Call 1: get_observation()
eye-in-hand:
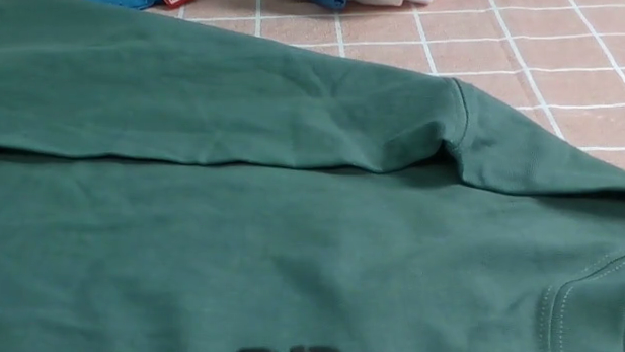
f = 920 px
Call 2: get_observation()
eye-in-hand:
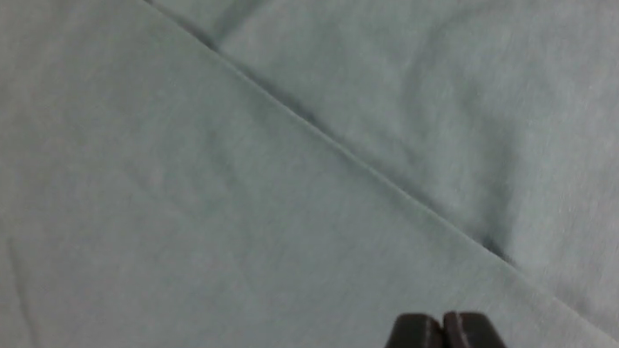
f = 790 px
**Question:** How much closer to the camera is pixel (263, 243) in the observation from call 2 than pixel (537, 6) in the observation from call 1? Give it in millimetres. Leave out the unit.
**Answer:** 327

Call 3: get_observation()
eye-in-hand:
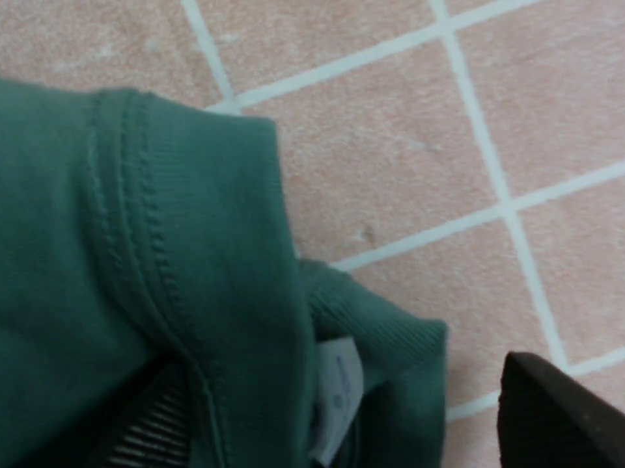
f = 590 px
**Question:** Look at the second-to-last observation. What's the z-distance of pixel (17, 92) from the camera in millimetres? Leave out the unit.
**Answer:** 255

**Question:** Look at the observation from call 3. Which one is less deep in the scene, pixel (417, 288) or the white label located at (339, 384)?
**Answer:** white label located at (339, 384)

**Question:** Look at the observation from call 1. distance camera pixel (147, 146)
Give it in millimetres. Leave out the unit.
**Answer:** 440

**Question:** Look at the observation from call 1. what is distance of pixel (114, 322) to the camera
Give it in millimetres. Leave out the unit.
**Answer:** 340

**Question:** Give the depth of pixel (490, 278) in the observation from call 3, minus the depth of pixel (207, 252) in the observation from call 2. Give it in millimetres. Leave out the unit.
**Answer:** -125

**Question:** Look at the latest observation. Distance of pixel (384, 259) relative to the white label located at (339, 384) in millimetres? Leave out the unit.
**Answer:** 31

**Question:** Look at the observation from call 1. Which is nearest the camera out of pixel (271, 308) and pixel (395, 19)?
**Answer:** pixel (271, 308)

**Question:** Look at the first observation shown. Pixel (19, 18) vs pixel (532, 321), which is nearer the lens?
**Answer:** pixel (532, 321)

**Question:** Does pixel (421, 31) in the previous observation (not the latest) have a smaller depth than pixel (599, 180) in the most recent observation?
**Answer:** no

